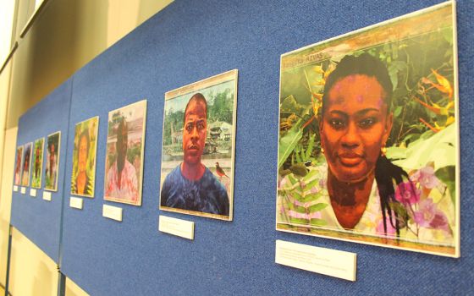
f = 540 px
please estimate depth for the framed portrait photograph seen at (200, 147)
Report lengths in meters.
Answer:
1.80
What's the depth of the spot at (402, 239) in this frame, in meters?
Answer:
1.24
Would the spot at (389, 48) be more than 2.7 m from the camera in this shot? Return a boolean.
Answer:
False
What depth would a depth sensor at the camera report for the spot at (184, 174), in meters?
Answer:
1.87
Taking depth into account, what's the distance between the spot at (184, 174) and the framed portrait photograph seen at (200, 147), in meters?
Answer:
0.13
Depth reading at the spot at (197, 102), in meters?
Answer:
1.83
distance from the spot at (402, 239) to the spot at (197, 102), in meters?
Answer:
0.86
